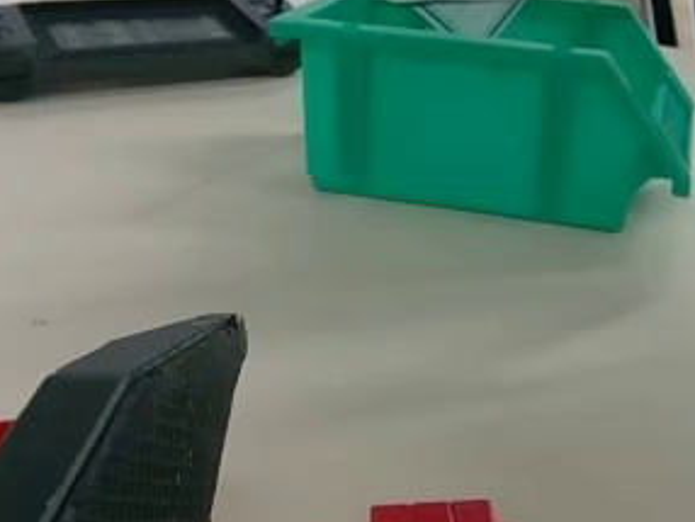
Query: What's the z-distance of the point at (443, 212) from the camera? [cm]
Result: 44.4 centimeters
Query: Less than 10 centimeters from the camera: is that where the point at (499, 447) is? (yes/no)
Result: No
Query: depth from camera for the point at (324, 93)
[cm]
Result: 42.7 centimeters
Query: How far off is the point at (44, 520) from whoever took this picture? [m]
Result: 0.065 meters
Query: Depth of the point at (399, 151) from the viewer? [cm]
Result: 43.1 centimeters
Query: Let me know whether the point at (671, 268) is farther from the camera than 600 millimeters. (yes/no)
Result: No
